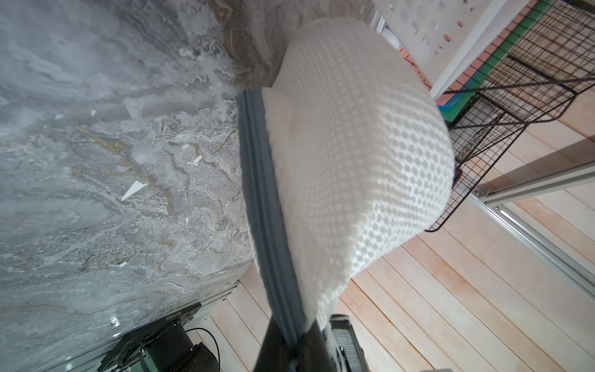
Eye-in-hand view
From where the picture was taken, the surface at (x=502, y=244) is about 24.4 inches away.
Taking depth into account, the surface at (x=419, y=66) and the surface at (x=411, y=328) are 27.6 inches apart.
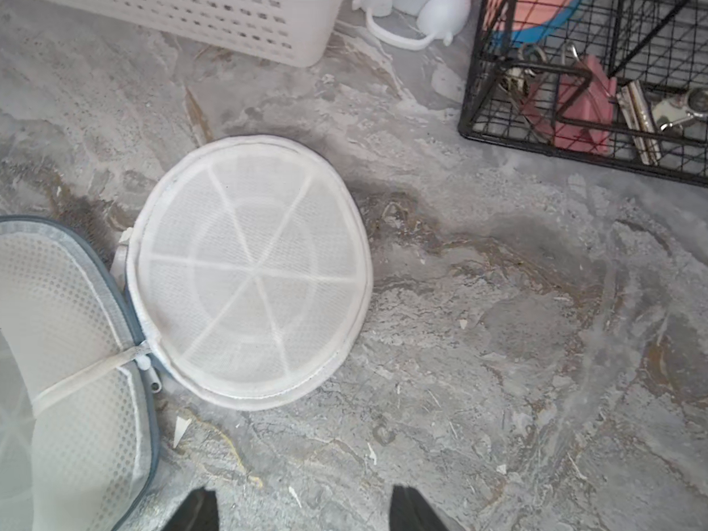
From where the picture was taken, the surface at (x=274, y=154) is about 10.5 inches away.
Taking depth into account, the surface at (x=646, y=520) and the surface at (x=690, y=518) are 1.0 inches apart.
